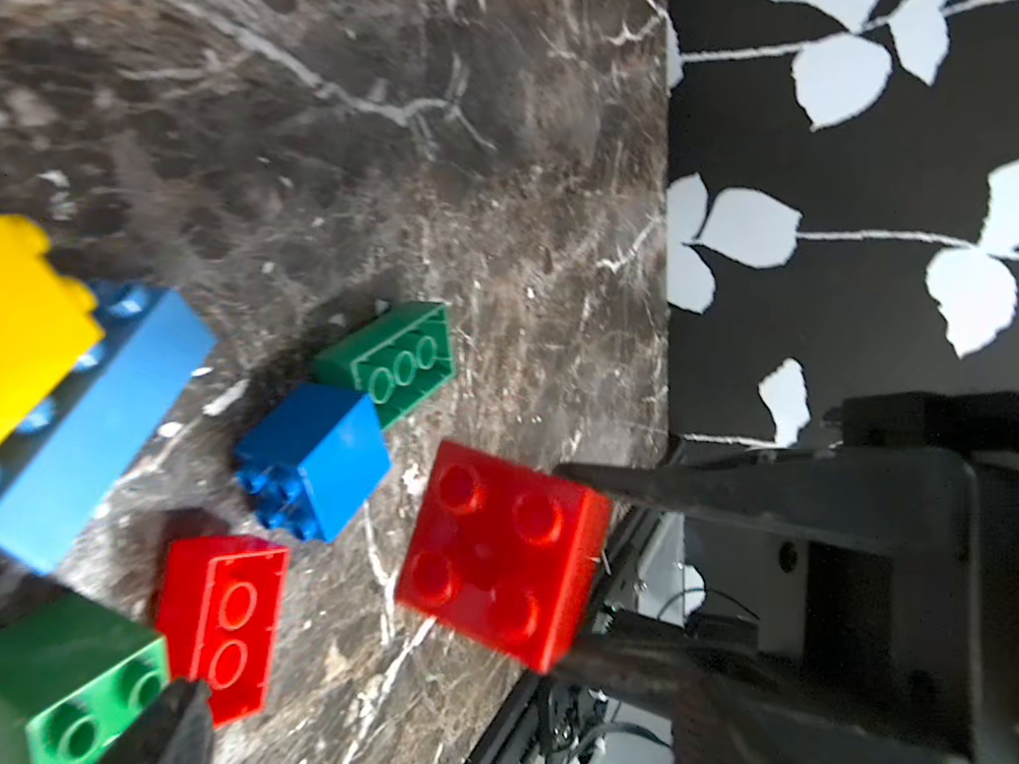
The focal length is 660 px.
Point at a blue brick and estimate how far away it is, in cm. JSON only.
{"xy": [315, 459], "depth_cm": 21.2}
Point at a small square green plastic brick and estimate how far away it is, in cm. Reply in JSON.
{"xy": [59, 680], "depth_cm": 14.9}
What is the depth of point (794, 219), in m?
0.673
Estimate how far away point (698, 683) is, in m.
0.089
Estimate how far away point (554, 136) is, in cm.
42.5
